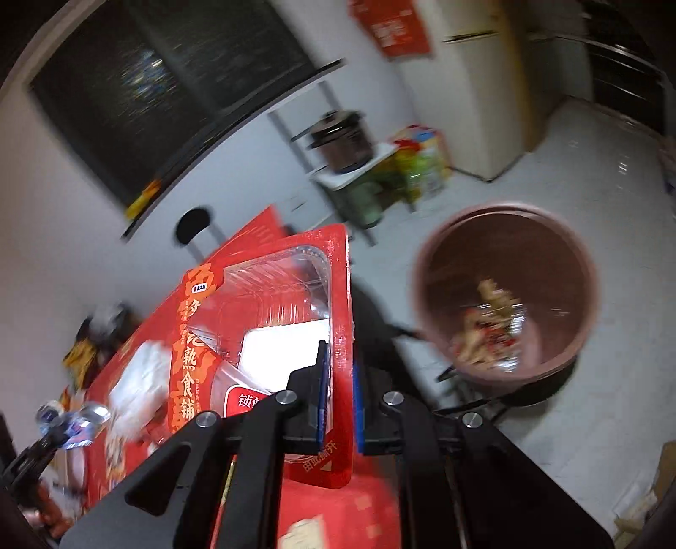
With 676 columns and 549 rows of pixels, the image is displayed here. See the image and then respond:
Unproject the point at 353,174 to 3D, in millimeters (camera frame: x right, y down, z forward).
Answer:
(78, -493, 1129)

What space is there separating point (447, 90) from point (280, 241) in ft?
4.563

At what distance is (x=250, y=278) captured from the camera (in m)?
0.153

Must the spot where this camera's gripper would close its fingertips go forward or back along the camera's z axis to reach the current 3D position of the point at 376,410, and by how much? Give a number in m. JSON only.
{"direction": "back", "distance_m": 0.053}

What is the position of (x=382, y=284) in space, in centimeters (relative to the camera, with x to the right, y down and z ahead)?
(21.9, 1.4, 124.7)

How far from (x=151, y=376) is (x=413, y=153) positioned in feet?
4.998

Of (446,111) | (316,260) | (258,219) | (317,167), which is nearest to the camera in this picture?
(316,260)

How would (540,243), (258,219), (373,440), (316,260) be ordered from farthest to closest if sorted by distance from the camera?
(258,219) → (540,243) → (316,260) → (373,440)

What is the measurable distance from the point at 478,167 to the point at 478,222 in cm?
122.6

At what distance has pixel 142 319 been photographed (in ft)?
4.279

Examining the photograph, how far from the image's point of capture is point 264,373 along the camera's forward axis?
135 millimetres

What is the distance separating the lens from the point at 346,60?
109.6 centimetres

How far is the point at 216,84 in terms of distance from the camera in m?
1.006

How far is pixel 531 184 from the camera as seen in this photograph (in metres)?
1.105

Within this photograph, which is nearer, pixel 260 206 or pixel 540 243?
pixel 540 243

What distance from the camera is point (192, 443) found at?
0.054m

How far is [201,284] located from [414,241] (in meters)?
1.257

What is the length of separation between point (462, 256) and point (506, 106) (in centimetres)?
136.5

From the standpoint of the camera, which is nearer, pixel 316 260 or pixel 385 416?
pixel 385 416

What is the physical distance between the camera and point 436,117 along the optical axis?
3.991 feet

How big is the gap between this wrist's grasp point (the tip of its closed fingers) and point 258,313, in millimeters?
58

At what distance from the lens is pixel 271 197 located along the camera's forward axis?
55.49 inches

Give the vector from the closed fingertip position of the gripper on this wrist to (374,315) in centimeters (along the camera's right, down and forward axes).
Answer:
(4.5, 0.5, 18.5)

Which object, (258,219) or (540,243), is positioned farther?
(258,219)

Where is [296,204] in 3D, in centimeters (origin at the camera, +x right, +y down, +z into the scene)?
(-24.4, -46.3, 150.8)

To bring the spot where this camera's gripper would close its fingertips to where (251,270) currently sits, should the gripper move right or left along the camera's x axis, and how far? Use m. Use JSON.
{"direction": "left", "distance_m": 0.052}

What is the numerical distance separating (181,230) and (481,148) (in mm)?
1555
